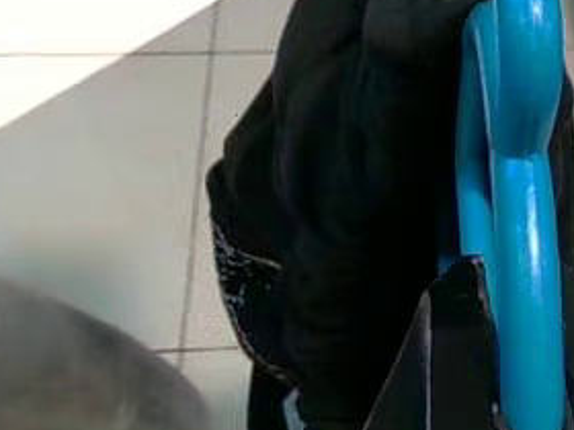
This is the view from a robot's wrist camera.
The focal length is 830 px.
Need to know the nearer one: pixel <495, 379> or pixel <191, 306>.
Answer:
pixel <495, 379>
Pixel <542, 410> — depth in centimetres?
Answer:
6.9
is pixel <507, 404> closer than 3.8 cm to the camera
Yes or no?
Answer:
no
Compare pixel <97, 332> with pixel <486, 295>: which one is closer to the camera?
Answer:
pixel <486, 295>
